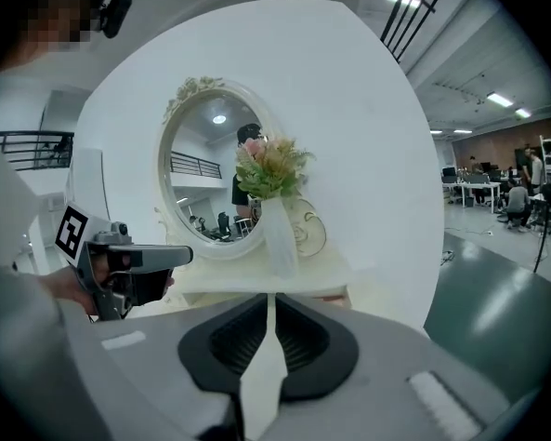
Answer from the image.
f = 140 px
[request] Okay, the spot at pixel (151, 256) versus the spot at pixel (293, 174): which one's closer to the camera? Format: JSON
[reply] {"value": "spot at pixel (151, 256)"}
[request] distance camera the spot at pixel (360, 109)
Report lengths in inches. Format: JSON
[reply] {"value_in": 13.2}
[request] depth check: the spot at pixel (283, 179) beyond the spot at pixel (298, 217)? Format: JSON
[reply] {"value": false}
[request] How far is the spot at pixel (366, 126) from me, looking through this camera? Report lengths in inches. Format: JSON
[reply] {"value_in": 13.5}
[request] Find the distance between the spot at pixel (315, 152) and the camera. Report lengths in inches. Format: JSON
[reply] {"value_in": 15.1}
